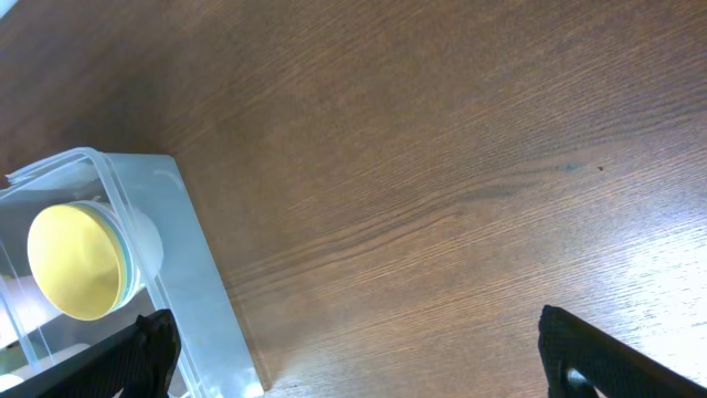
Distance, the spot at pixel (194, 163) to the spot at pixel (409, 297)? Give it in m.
About 0.260 m.
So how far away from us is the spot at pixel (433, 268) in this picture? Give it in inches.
About 12.8 in.
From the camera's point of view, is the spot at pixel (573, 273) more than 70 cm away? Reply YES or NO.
NO.
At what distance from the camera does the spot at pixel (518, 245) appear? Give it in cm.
About 30.2 cm.
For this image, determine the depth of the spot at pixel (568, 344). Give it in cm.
About 8.2 cm.
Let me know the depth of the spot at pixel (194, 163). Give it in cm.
About 38.0 cm.
